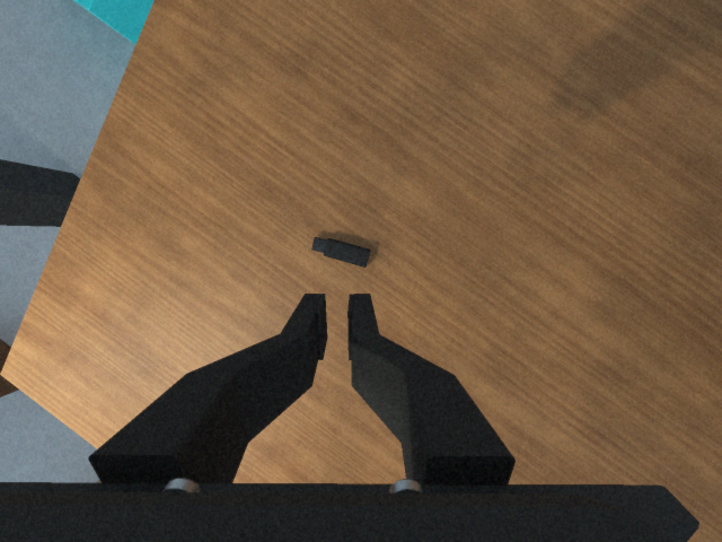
The plug seen at (x=342, y=251) is at a depth of 22.3 cm.
The nearer to the camera, of the point at (x=27, y=66) and the point at (x=662, y=286), is the point at (x=662, y=286).
The depth of the point at (x=615, y=317) is 20.9 cm.
The camera sees the point at (x=342, y=308) at a depth of 24.0 cm.
Straight-line distance, the point at (x=342, y=308) to the plug seen at (x=342, y=251): 5.5 cm.
The distance of the point at (x=27, y=66) from the point at (x=662, y=286) is about 242.3 cm.
From where the picture was taken, the point at (x=483, y=133) is about 20.3 cm away.
